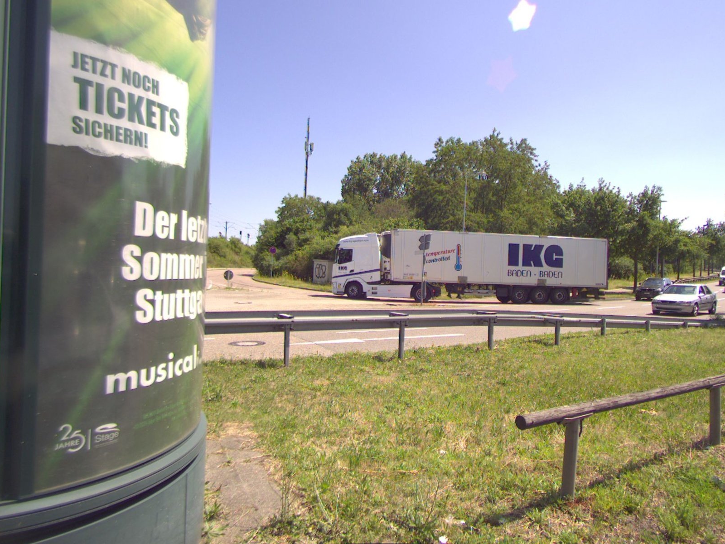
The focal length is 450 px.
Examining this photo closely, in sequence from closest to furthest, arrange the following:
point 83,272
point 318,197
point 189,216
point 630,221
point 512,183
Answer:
1. point 83,272
2. point 189,216
3. point 630,221
4. point 512,183
5. point 318,197

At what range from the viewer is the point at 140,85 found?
1.76 metres

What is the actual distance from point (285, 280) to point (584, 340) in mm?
29263

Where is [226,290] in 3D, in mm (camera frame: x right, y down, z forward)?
(-7363, 993, 24742)

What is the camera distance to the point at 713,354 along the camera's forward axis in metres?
7.88

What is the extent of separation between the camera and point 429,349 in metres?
8.16

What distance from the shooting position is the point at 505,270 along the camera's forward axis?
85.7 feet

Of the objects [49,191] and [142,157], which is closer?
[49,191]

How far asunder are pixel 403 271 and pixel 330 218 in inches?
943

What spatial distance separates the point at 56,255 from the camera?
152cm

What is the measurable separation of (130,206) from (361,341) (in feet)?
27.8

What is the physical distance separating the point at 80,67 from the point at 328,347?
756 cm

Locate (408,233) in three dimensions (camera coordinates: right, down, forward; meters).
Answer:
(2.64, -2.11, 25.40)

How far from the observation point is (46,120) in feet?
4.86

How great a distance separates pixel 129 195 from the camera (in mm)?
1748

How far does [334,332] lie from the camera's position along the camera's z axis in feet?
36.6

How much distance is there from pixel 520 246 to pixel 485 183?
16.5 meters

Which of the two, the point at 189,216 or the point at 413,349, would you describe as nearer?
the point at 189,216

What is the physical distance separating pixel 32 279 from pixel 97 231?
0.83 feet

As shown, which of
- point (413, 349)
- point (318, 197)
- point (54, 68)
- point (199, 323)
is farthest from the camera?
point (318, 197)

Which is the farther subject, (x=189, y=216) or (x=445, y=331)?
(x=445, y=331)

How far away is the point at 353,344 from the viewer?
927 cm

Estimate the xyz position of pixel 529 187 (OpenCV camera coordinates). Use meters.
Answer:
(18.33, -8.80, 47.83)
